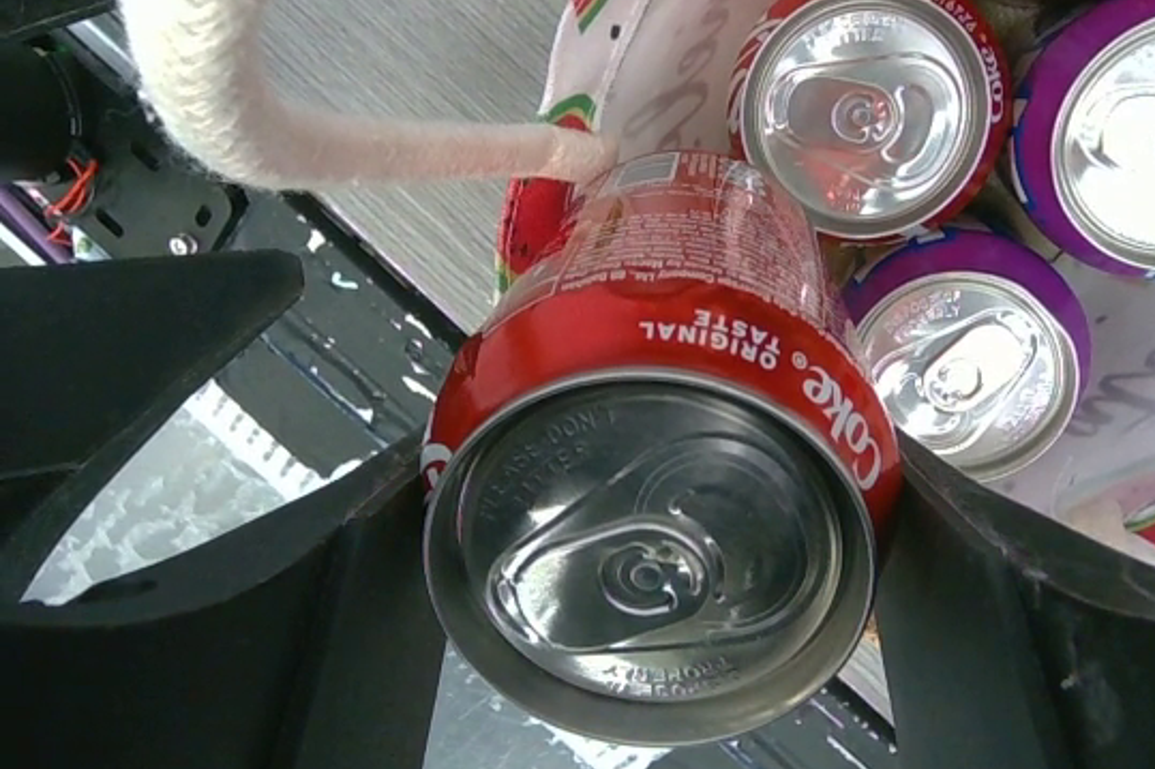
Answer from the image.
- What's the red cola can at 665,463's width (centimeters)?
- 6.0 cm
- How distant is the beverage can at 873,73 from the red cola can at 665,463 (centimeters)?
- 11.6 cm
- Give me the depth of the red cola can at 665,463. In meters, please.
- 0.101 m
